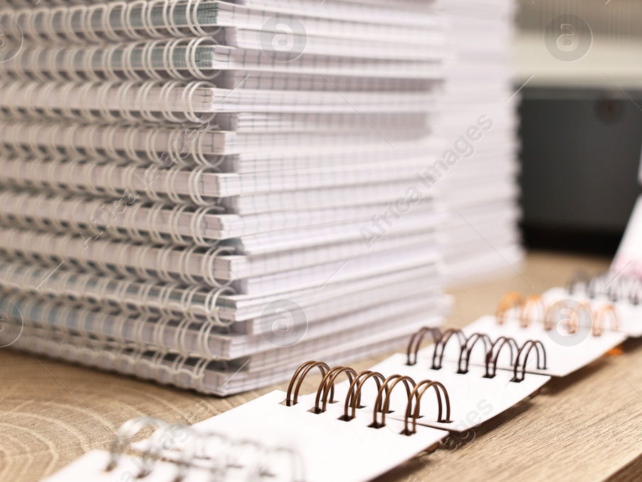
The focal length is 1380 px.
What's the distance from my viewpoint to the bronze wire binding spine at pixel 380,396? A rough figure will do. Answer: 0.31 m
